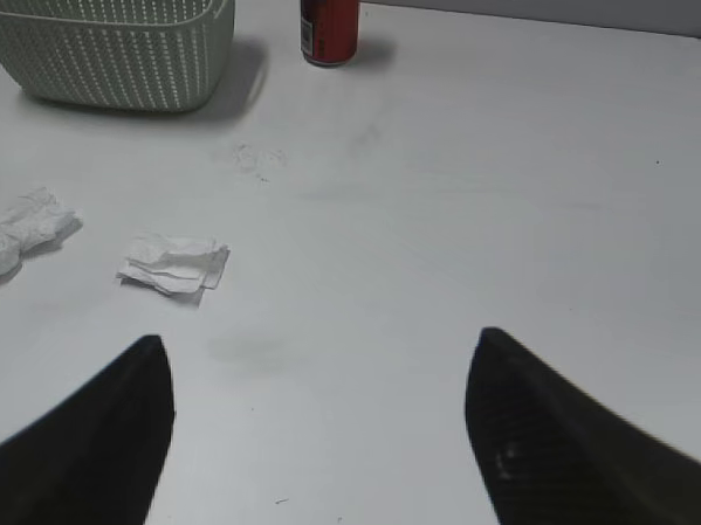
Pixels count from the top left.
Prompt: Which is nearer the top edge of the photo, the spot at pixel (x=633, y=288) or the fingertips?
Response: the spot at pixel (x=633, y=288)

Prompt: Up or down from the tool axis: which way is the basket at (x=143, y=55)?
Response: up

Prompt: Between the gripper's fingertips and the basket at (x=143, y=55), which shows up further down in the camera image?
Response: the gripper's fingertips

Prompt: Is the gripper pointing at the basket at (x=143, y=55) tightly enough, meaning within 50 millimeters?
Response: no

